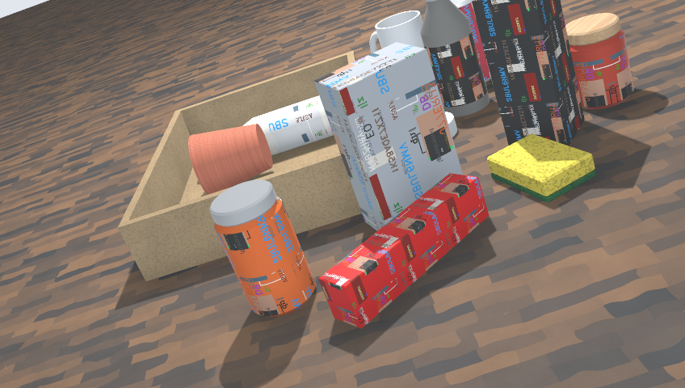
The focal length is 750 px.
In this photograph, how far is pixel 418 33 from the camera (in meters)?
1.091

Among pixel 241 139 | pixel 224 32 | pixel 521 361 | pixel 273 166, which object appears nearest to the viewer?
pixel 521 361

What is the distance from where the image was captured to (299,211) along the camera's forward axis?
0.846m

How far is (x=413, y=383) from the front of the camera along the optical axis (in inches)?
22.63

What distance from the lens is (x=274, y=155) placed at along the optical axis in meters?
1.093

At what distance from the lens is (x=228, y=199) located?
0.695 m

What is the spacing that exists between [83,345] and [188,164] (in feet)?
1.350

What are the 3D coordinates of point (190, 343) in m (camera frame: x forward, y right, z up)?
(0.727, -0.147, -0.145)

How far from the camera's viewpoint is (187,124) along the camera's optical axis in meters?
1.206

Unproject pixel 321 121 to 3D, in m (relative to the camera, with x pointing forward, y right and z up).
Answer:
(1.051, -0.030, 0.101)

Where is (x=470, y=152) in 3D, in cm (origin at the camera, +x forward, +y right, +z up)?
(89.7, 15.2, 5.0)

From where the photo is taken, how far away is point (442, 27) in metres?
0.951

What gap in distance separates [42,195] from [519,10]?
0.899 metres

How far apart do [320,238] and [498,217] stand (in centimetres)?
19.9

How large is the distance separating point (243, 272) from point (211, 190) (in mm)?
318

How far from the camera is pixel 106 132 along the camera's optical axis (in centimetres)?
153.5

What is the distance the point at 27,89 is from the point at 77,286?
156.0cm

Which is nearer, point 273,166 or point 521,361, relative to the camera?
point 521,361

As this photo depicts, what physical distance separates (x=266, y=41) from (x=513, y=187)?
112.0 cm

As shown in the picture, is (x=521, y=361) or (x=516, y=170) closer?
(x=521, y=361)

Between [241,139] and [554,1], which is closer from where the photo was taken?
[554,1]

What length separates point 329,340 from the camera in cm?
65.8

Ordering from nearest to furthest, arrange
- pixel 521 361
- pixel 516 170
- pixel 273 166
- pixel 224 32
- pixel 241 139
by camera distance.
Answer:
pixel 521 361 → pixel 516 170 → pixel 241 139 → pixel 273 166 → pixel 224 32
